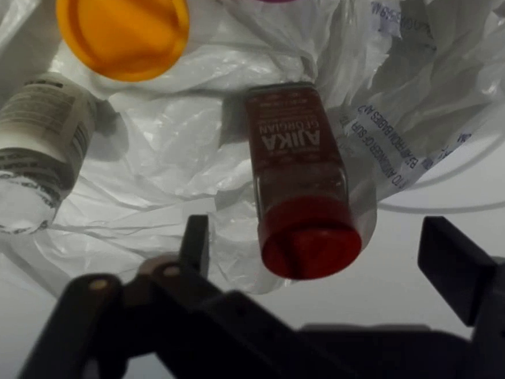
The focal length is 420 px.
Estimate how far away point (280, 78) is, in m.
0.240
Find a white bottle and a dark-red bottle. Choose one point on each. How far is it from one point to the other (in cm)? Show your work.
White bottle: pixel (34, 137), depth ≈ 19.0 cm
Dark-red bottle: pixel (295, 143), depth ≈ 20.3 cm
Gap across the image ≈ 11.9 cm
Depth gap = 20.3 − 19.0 = 1.3 cm
Distance = √(gap across the image² + depth gap²) = √(11.9² + 1.3²) = 12.0 cm
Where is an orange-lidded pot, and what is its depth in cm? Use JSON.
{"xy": [123, 22], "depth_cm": 16.7}
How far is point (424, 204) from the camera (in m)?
0.326
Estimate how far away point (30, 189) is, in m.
0.180
